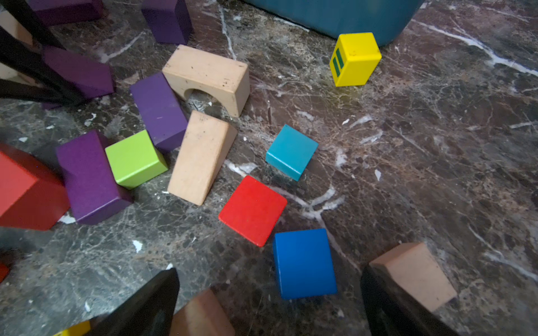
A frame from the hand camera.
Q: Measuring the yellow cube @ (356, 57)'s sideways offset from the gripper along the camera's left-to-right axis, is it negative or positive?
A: positive
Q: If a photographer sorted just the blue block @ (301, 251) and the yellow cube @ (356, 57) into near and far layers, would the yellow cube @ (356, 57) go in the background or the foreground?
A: the background
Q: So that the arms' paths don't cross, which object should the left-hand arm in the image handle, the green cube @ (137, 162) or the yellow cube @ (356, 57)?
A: the green cube
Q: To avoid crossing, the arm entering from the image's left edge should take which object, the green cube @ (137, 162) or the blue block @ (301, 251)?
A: the green cube
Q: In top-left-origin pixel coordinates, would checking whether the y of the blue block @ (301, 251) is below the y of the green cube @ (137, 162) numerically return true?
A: no
